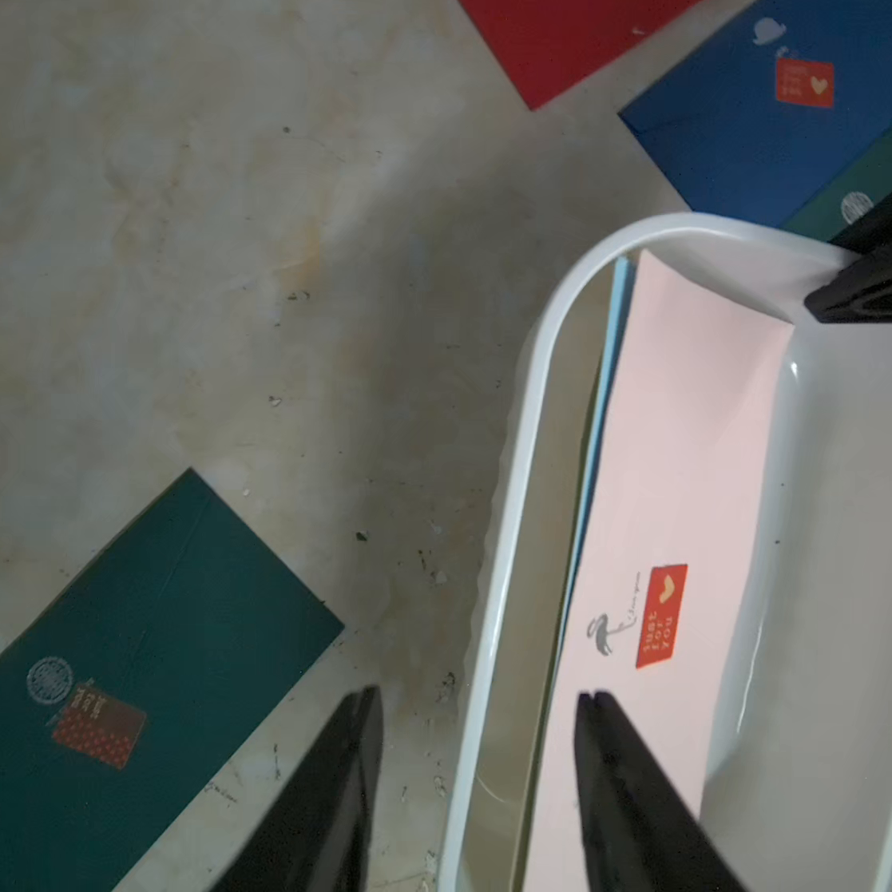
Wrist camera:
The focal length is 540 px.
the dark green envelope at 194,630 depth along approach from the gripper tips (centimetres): 12.9
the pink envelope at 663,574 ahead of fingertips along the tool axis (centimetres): 7.4
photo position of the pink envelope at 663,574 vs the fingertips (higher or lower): higher
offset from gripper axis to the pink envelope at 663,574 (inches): right: 2.3 / down: 1.5
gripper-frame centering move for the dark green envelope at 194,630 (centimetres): left: 14.5 / down: 12.1
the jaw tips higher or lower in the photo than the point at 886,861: higher
